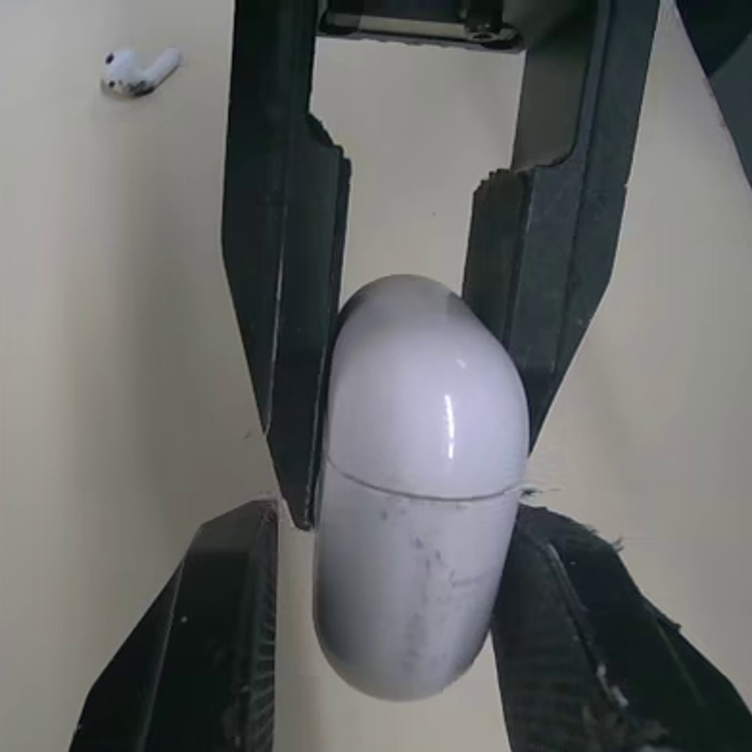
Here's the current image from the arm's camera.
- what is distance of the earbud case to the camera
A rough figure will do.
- 3 inches
